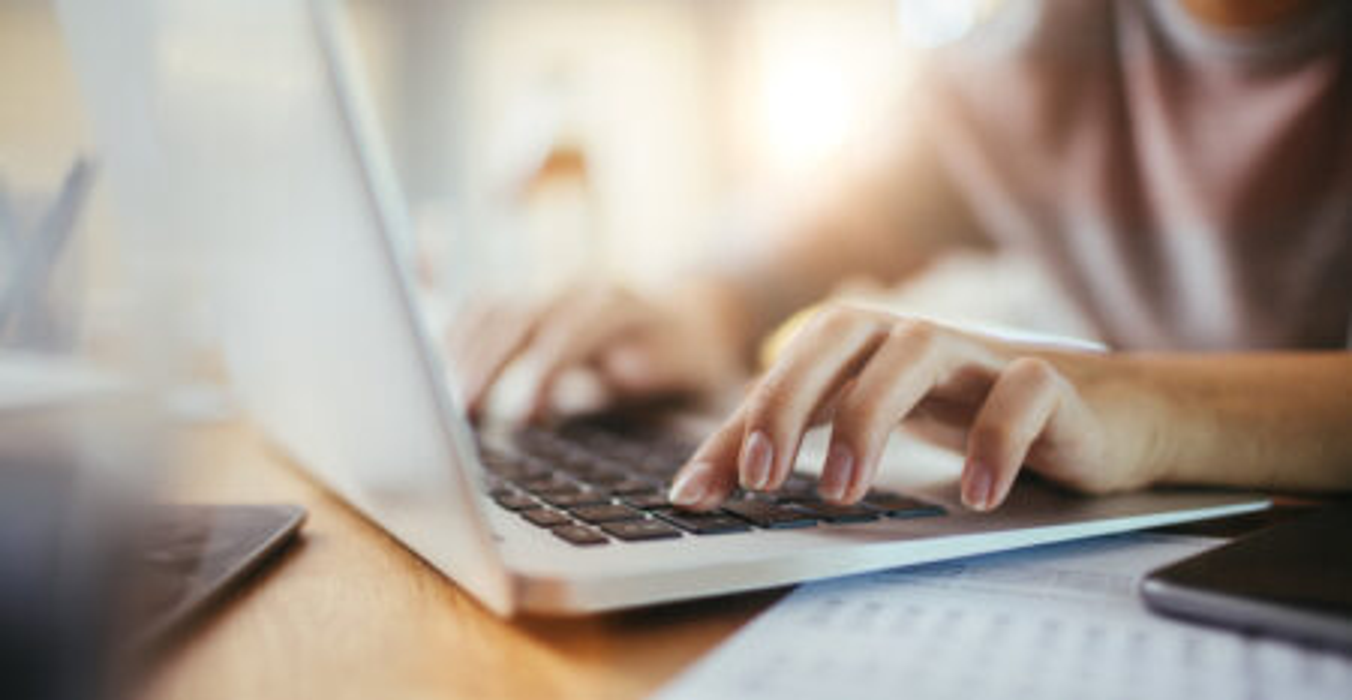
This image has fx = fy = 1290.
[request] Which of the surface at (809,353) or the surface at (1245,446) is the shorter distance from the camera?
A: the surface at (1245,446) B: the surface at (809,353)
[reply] B
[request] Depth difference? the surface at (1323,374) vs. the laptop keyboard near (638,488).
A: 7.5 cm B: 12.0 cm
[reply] A
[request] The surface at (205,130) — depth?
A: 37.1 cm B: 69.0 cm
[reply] A
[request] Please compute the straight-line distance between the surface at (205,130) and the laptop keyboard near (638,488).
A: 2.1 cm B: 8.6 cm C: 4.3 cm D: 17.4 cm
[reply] D
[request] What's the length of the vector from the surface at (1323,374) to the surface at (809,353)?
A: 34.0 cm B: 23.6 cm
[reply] B
